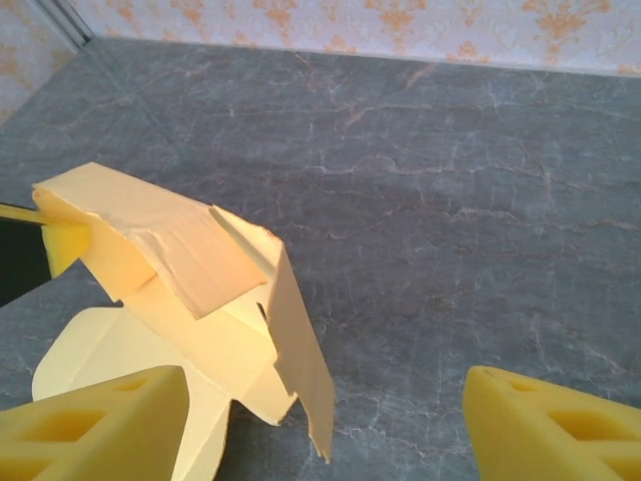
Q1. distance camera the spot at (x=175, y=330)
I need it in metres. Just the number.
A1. 0.262

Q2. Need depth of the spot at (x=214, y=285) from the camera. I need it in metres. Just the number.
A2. 0.151

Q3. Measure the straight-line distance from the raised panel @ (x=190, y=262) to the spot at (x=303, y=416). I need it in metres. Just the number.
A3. 0.133

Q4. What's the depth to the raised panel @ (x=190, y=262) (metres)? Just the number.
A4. 0.153

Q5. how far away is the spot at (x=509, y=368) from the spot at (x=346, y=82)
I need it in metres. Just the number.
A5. 0.292

